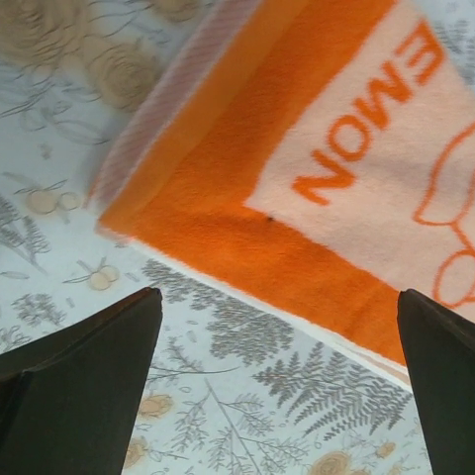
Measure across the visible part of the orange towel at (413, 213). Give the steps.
Physical span ≈ 17.3 cm
Edge pixels: (350, 342), (472, 95)
Apparent span = sqrt((472 - 350)^2 + (342 - 95)^2) = 275 px
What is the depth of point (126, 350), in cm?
11.7
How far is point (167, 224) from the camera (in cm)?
20.9
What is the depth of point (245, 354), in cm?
27.0
